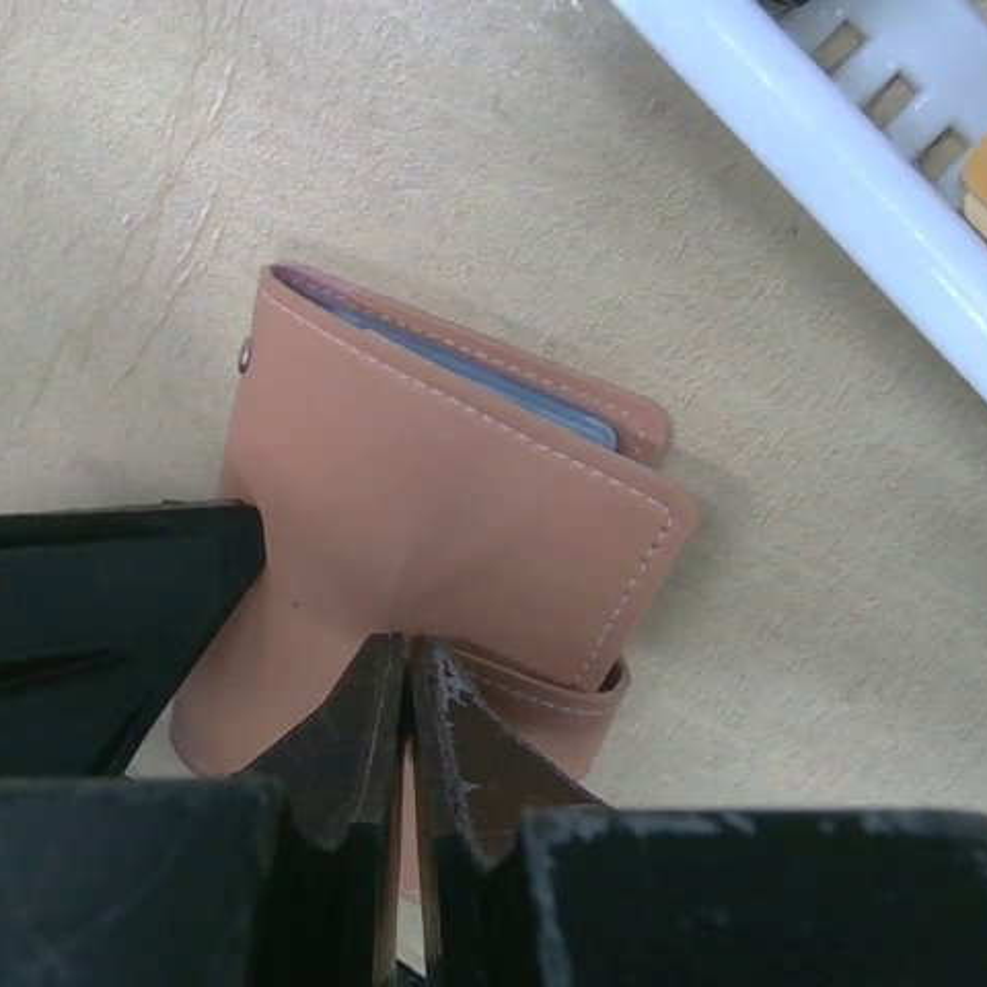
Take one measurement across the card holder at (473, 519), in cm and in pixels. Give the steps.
Actual size ≈ 6.9 cm
Edge pixels: (264, 523), (650, 599)
Size in pixels = √((650 − 264)² + (599 − 523)²) = 393 px
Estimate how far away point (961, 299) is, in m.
0.086
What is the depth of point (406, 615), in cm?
15.4
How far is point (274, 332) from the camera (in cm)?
14.8
